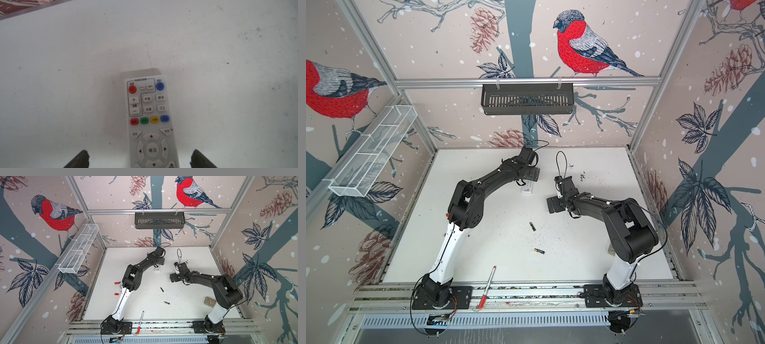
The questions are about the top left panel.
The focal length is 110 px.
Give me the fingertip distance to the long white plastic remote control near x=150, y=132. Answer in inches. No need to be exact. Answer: Around 1in
